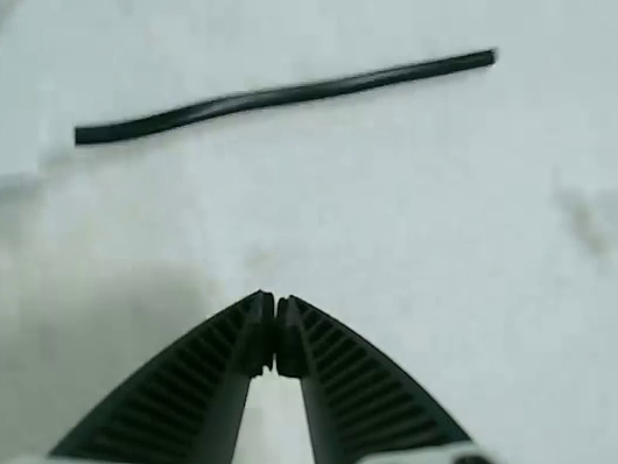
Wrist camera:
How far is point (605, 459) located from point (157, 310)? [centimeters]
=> 15.7 cm.
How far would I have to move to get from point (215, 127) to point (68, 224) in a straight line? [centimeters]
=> 5.0 cm.
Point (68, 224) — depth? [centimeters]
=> 14.7 cm.
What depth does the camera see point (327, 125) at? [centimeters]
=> 16.7 cm.
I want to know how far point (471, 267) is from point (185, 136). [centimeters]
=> 10.0 cm.
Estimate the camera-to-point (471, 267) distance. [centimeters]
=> 17.4 cm.
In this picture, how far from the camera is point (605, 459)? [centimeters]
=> 17.8 cm.
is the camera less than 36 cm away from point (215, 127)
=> Yep.
